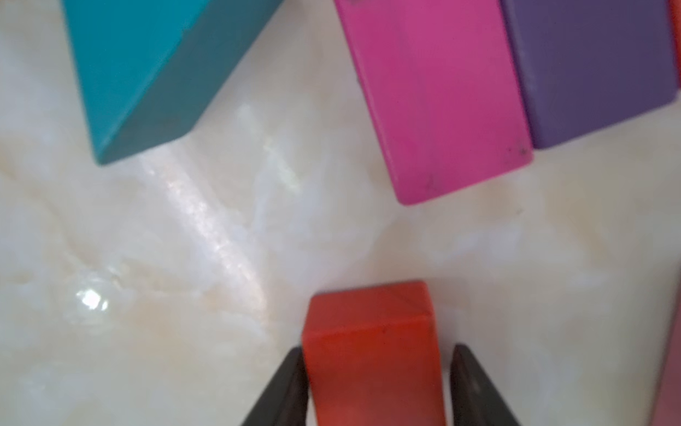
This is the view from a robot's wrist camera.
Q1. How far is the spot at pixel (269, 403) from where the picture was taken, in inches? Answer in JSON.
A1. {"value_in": 3.4}

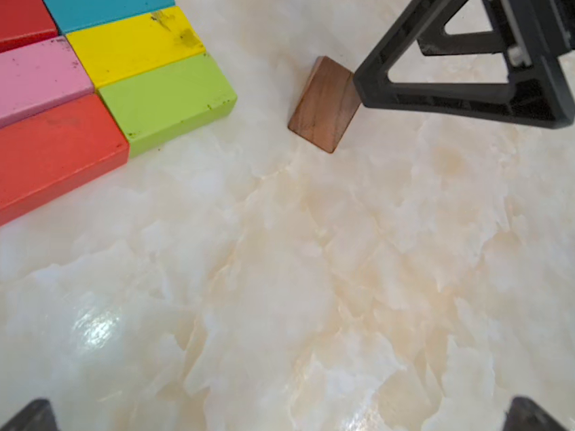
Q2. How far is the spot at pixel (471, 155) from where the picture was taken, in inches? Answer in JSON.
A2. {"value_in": 11.8}

